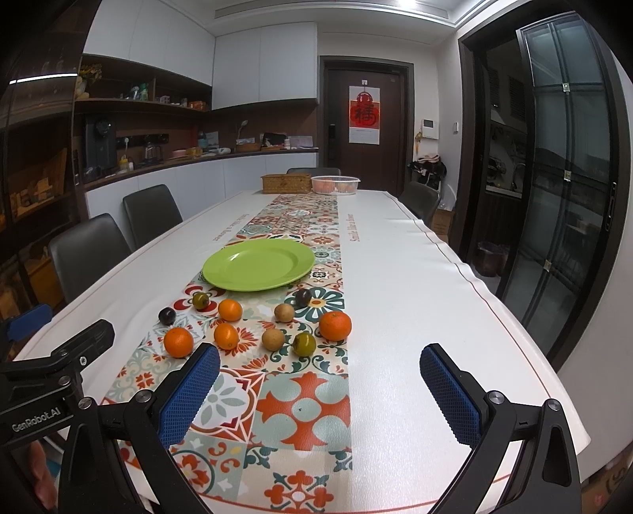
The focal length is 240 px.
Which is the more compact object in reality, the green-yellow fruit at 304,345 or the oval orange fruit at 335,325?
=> green-yellow fruit
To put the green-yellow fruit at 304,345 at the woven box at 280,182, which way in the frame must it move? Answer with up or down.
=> up
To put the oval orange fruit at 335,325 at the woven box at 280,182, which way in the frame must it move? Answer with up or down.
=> up
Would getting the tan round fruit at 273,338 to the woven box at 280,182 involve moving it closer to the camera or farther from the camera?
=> farther
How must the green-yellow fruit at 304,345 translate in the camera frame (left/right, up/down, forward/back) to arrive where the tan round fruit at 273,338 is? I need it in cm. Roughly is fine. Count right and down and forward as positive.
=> (-4, +0, +1)
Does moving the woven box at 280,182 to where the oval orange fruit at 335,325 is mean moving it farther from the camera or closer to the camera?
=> closer
